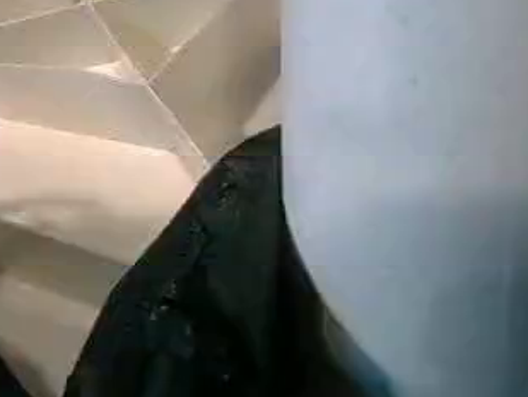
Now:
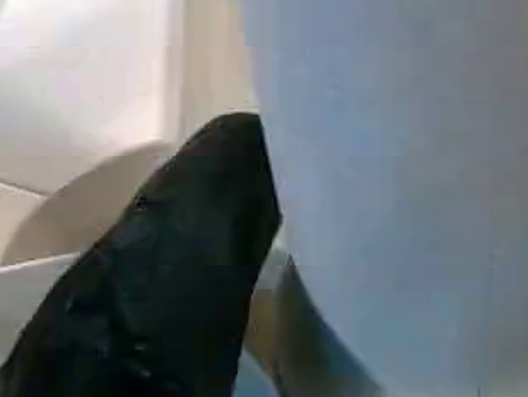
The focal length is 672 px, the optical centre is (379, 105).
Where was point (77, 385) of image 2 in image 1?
on the gripper
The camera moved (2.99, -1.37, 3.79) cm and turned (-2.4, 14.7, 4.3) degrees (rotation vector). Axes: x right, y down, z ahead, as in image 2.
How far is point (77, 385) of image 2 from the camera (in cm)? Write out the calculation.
Same point in image 1: it moves with the camera, so can't triangulate
Estimated depth ≈ 5.3 cm
